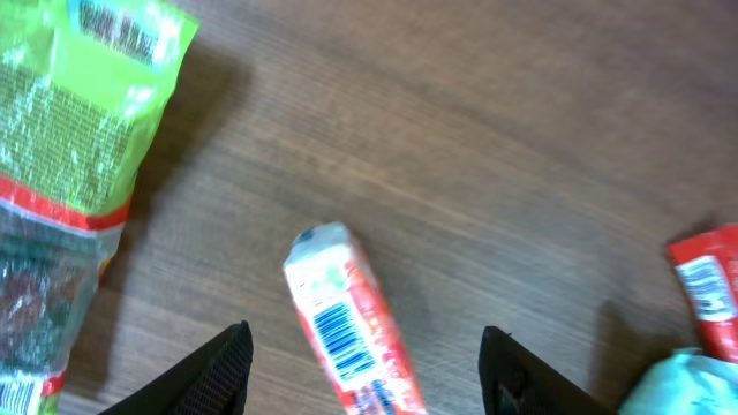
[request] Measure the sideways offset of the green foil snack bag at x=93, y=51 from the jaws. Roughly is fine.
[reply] Roughly 0.10 m left for the green foil snack bag at x=93, y=51.
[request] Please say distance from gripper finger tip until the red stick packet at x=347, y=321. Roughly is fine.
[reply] Roughly 0.03 m.
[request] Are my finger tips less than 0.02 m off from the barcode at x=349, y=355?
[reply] No
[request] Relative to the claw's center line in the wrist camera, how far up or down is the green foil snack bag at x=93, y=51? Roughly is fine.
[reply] Estimate: 0.07 m up.
